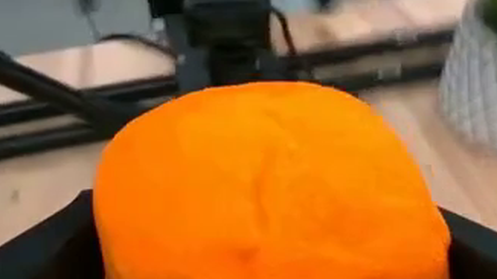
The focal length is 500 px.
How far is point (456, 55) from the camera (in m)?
0.487
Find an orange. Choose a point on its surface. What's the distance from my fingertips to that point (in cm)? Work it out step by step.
Where the fingertips would meet: pixel (256, 209), depth ≈ 10.9 cm
Orange: pixel (270, 226), depth ≈ 7.2 cm
Ahead = object depth - fingertip depth = 7.2 - 10.9 = -3.7 cm
Right of the fingertips ≈ -0.2 cm
Down from the fingertips ≈ -0.4 cm
Total distance = √(ahead² + right² + down²) = √((-3.7)² + (-0.2)² + (-0.4)²) = 3.7 cm
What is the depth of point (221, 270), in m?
0.070
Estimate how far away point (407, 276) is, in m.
0.073
